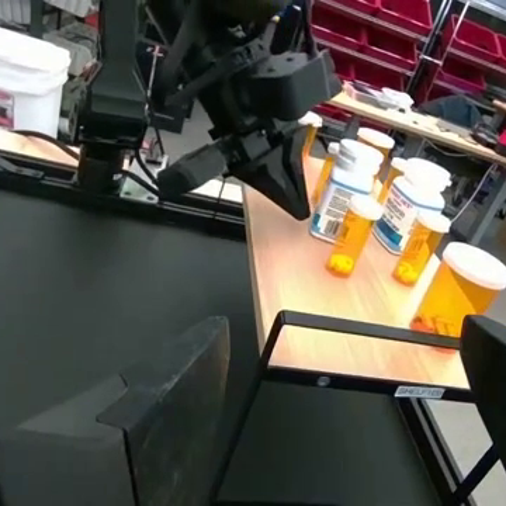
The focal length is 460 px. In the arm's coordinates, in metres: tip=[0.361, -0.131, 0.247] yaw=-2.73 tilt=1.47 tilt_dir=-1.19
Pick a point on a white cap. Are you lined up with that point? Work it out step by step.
White cap: at (471, 262)
Spot straight below the gripper: below the picture
Gap right in the picture ≈ 0.121 m
Gap up in the picture ≈ 0.180 m
Picture right, in the arm's axes = (cos(yaw), sin(yaw)) = (cos(-2.73), sin(-2.73)) = (-0.916, -0.400)
Picture up, in the arm's axes = (-sin(yaw), cos(yaw)) = (0.400, -0.916)
Move = gap right × picture right + gap up × picture up = 0.121 × (-0.916, -0.400) + 0.180 × (0.400, -0.916) = (-0.039, -0.213) m
New position = tip + move = (0.361, -0.131) + (-0.039, -0.213) = (0.322, -0.344) m
Length of the move = √((-0.039)² + (-0.213)²) = 0.217 m
Lined up (within 0.02 m)? 0.217 ≥ 0.02, so no
